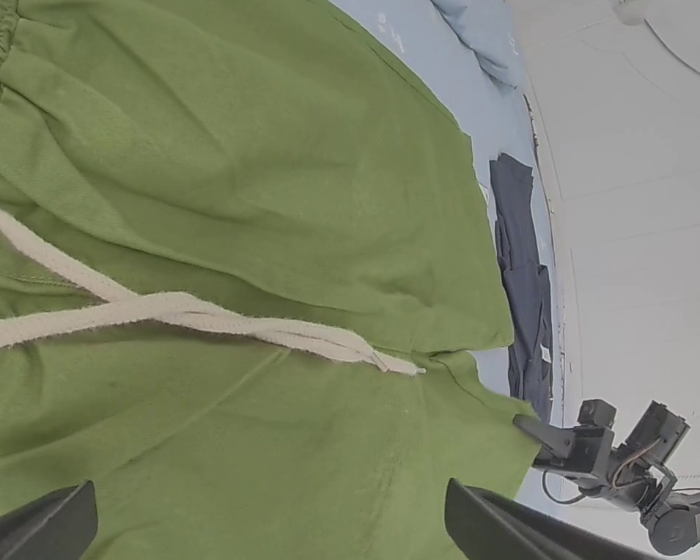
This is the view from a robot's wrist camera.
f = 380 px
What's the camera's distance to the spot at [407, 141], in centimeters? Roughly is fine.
31 cm.
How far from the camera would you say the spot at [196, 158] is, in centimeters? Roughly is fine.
13 cm.
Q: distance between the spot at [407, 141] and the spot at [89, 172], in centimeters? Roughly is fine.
26 cm.
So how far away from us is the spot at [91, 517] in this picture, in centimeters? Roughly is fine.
7 cm.
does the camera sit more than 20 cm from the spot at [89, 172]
Nope.
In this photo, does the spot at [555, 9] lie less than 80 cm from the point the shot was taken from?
Nope.
